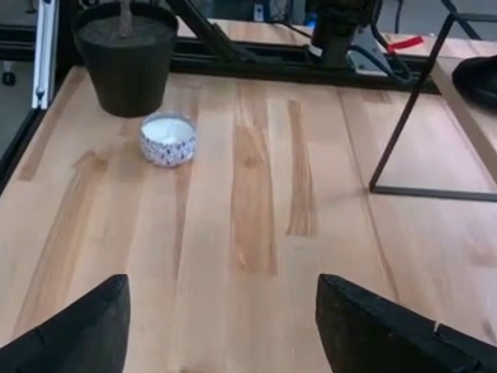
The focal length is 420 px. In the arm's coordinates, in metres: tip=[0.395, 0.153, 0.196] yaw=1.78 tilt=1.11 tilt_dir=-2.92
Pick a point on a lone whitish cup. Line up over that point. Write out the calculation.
Lone whitish cup: at (167, 137)
Going straight down, the gripper lands: below the picture
Error right in the picture ≈ -0.042 m
Error up in the picture ≈ 0.300 m
Picture right, in the arm's axes = (cos(yaw), sin(yaw)) = (cos(1.78), sin(1.78)) = (-0.208, 0.978)
Picture up, in the arm's axes = (-sin(yaw), cos(yaw)) = (-0.978, -0.208)
Move = error right × picture right + error up × picture up = -0.042 × (-0.208, 0.978) + 0.300 × (-0.978, -0.208) = (-0.285, -0.103) m
Goal = tip + move = (0.395, 0.153) + (-0.285, -0.103) = (0.110, 0.050) m
Distance to move = √((-0.285)² + (-0.103)²) = 0.303 m
Lined up to begin with (within 0.02 m)? 0.303 ≥ 0.02, so no
